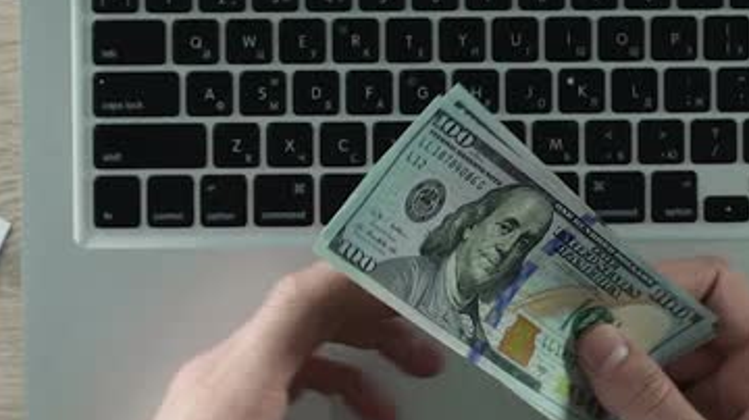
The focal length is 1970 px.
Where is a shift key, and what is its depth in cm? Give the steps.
Position in the image: (150, 146)
Edge pixels: (96, 146), (204, 146)
Apparent size = 204 - 96 = 108 px
Actual size ≈ 3.8 cm
Depth = focal length × actual size / apparent size = 1970 × 3.8 / 108 = 69.3 cm
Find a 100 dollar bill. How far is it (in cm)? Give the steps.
Position in the image: (502, 263)
Edge pixels: (377, 167), (668, 358)
Apparent size = √((668 - 377)² + (358 - 167)²) = 348 px
Actual size ≈ 11.9 cm
Depth = focal length × actual size / apparent size = 1970 × 11.9 / 348 = 67.4 cm
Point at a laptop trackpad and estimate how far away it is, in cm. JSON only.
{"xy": [446, 410], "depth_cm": 71.4}
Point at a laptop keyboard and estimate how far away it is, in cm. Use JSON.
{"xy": [489, 19], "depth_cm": 70.3}
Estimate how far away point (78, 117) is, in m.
0.70
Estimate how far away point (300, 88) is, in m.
0.70
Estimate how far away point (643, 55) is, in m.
0.70
